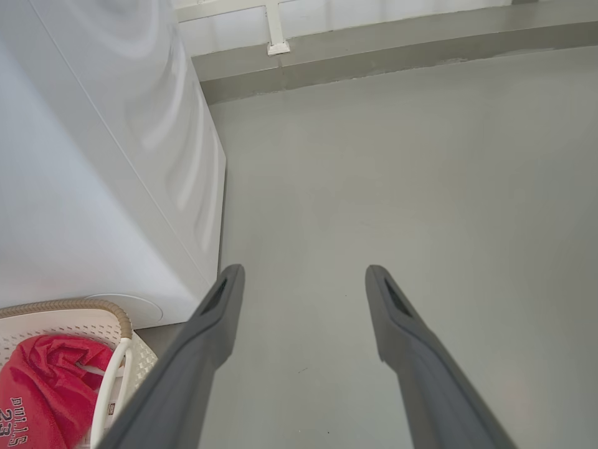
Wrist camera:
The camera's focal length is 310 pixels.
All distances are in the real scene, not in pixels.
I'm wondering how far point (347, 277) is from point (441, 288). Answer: The direct distance between point (441, 288) and point (347, 277) works out to 13.6cm.
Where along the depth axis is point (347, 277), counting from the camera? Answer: The photo places point (347, 277) at a depth of 47.8cm.
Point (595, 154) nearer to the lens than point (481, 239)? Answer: no
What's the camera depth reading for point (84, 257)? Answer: From where the picture was taken, point (84, 257) is about 31.1cm away.
